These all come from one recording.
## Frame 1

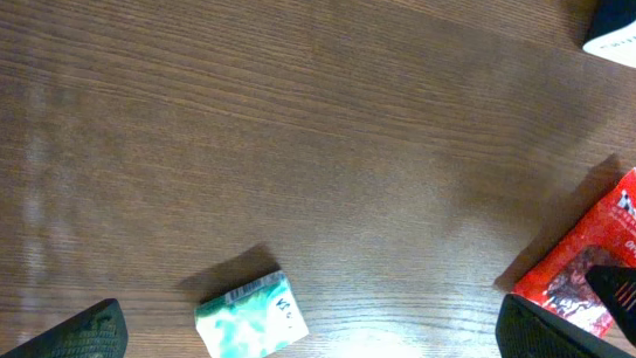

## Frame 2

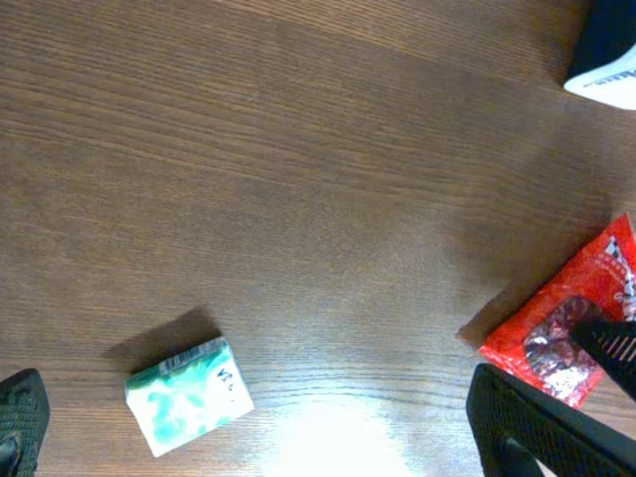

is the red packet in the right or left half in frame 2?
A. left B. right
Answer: B
